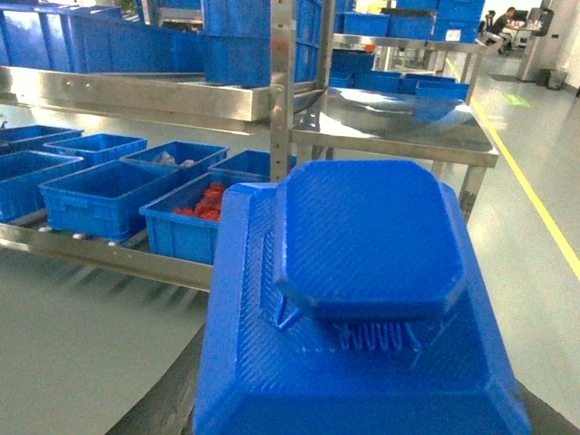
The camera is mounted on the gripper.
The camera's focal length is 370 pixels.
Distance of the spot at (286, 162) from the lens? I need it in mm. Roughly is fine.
about 1024 mm
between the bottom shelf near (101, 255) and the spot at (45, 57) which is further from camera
the bottom shelf near (101, 255)
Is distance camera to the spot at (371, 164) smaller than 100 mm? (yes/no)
yes
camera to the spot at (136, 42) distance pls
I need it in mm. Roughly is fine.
about 1168 mm
